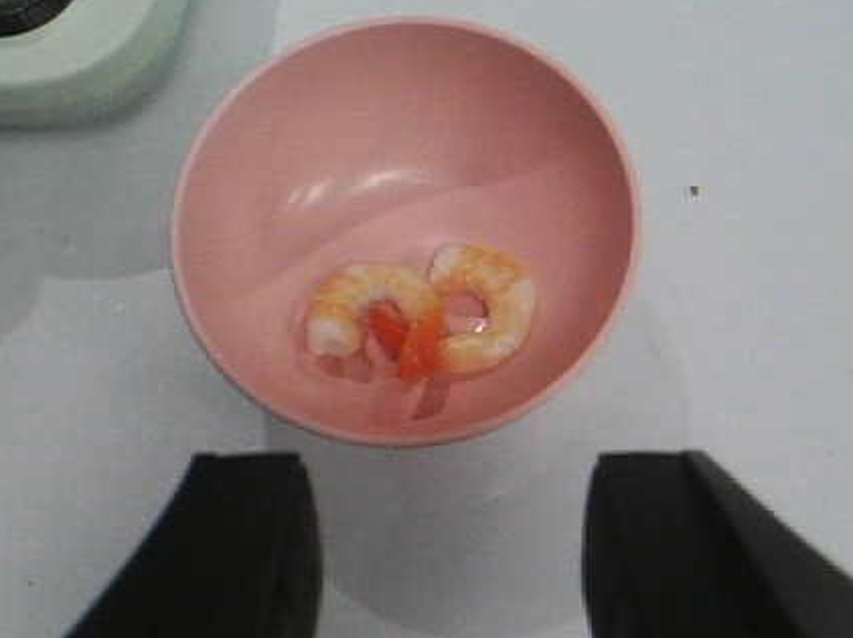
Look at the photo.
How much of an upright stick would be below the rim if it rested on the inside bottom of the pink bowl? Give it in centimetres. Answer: 5.0
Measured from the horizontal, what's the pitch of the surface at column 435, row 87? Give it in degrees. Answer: 63
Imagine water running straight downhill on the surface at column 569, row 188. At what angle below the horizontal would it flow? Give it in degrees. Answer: 56
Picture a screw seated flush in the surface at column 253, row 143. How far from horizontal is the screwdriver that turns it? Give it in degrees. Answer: 24
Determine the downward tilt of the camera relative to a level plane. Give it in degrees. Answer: 71
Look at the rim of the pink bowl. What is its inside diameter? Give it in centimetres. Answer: 12.7
